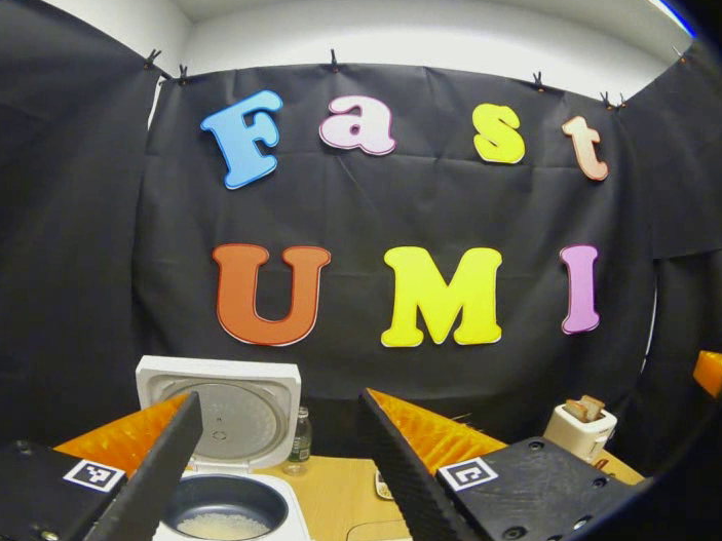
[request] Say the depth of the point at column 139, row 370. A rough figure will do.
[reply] 32 cm
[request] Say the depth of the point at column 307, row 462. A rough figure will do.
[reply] 64 cm
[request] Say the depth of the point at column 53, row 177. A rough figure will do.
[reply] 49 cm
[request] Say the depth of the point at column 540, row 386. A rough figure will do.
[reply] 83 cm
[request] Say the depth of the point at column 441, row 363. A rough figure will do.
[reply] 82 cm
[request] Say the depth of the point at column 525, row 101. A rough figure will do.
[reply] 89 cm
